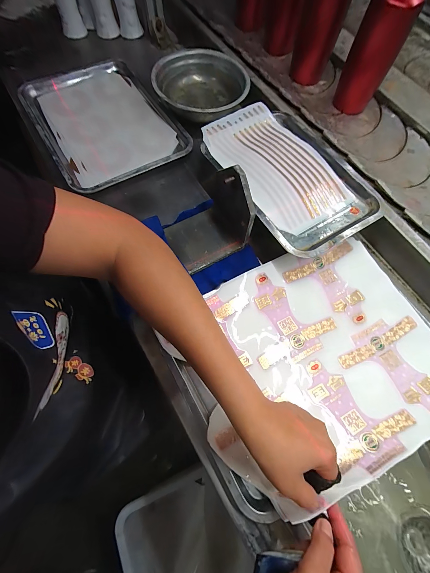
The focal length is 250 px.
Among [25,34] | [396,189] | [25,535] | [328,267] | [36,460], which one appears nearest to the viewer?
[36,460]

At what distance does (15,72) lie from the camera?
64.1 cm

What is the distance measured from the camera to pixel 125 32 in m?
0.767

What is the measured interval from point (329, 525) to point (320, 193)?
0.466 meters

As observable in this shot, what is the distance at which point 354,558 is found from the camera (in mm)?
227

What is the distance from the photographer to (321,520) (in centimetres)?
25.5

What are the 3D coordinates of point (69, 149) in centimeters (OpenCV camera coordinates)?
(-30.4, -28.4, 54.5)

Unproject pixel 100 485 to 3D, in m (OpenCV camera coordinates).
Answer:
(-0.438, 0.766, 0.925)

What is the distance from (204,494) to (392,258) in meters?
0.852

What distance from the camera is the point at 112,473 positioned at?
0.940 meters

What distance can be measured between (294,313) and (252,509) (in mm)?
265

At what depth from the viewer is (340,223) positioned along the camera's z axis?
16.65 inches

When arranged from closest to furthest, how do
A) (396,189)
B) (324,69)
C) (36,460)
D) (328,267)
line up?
(36,460) < (328,267) < (396,189) < (324,69)

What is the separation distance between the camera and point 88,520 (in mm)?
875

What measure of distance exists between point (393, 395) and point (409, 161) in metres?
0.461

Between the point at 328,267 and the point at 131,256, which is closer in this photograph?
the point at 131,256

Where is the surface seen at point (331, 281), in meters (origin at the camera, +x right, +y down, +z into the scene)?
(0.196, -0.006, 0.423)

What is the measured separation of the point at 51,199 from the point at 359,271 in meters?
0.442

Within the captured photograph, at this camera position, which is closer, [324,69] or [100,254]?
[100,254]

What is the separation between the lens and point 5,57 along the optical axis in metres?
0.659

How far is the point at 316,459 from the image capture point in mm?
230

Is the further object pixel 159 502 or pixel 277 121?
pixel 159 502

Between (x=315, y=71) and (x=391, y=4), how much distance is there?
0.227 meters
